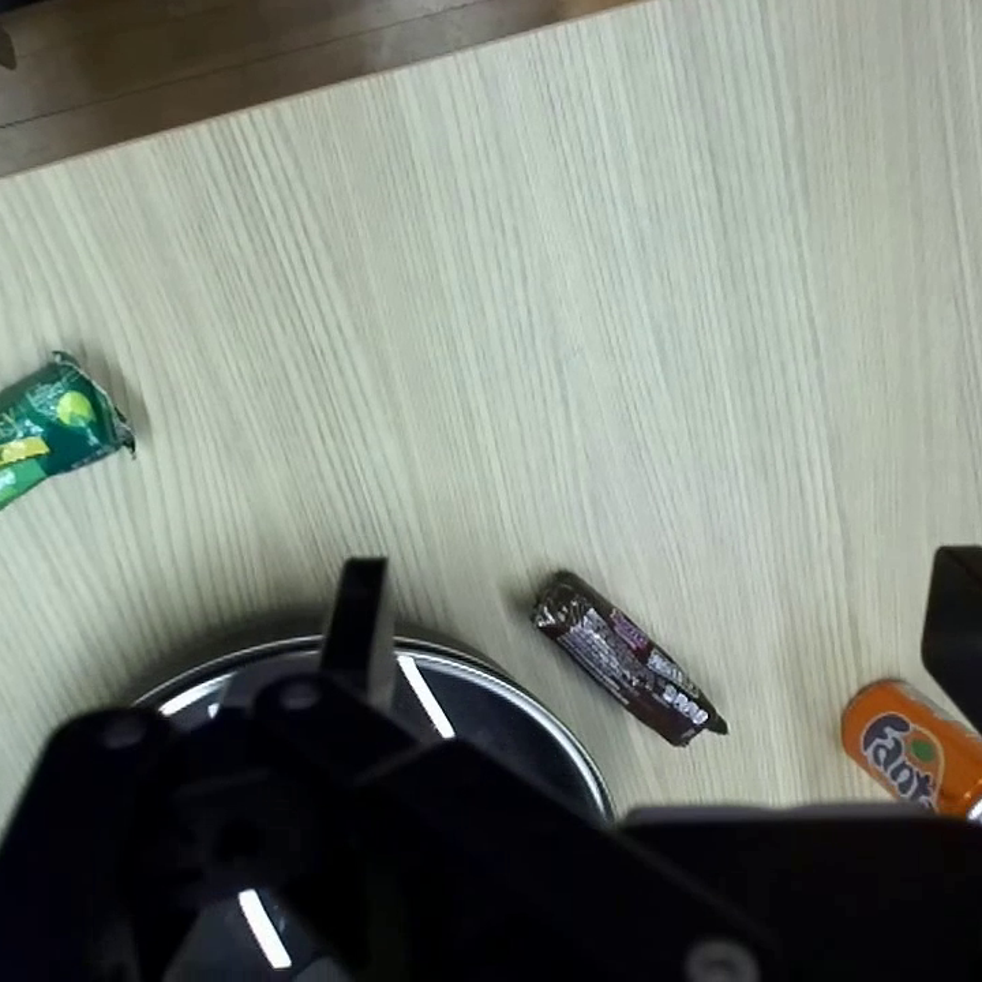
Would the can at pixel (x=906, y=746) need to be nudged right or left to be horizontally centred in the image? left
With the small brown wrapped bar at pixel (x=632, y=656) as reference, answer right or left: where is the can at pixel (x=906, y=746) in the image? right
With the gripper camera view in mind, would the small brown wrapped bar at pixel (x=632, y=656) be wider than 49mm? no
